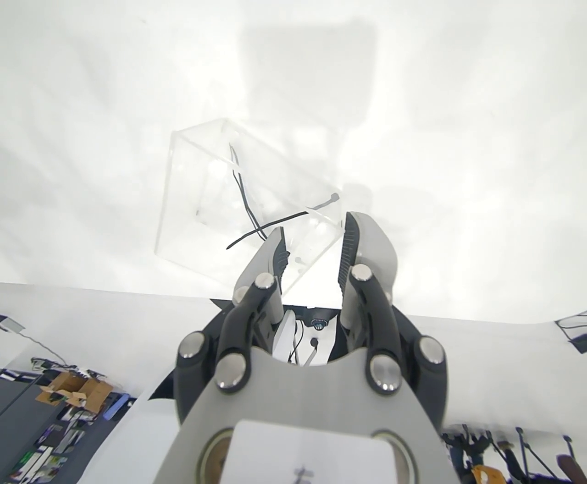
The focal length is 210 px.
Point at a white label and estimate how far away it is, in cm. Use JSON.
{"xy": [263, 453], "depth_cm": 4.4}
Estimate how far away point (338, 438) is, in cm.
4.5
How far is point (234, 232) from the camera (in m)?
0.175
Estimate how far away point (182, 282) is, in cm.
22.7
